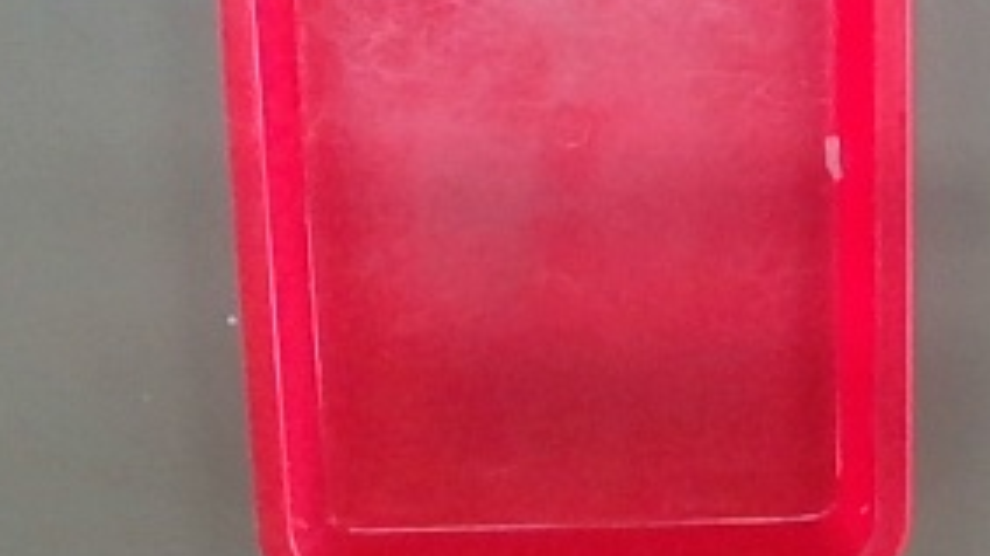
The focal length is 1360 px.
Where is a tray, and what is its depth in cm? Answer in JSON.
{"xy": [568, 197], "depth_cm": 56.1}
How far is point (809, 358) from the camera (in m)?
0.569
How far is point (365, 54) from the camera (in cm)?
55.3
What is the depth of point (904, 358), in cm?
55.0
